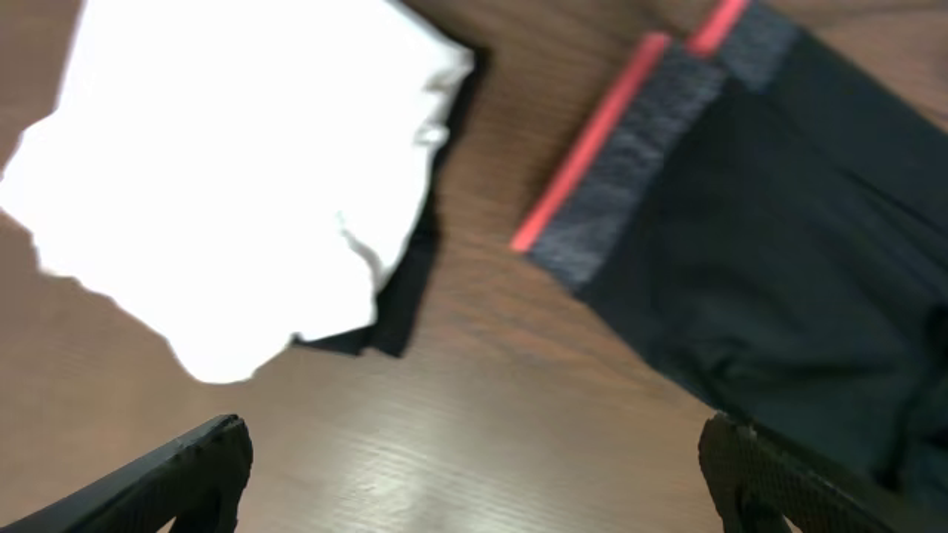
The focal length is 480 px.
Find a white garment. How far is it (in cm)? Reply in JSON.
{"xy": [215, 182], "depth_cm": 22.3}
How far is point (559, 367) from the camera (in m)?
0.297
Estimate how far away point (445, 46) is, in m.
0.237
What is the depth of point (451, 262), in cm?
30.1
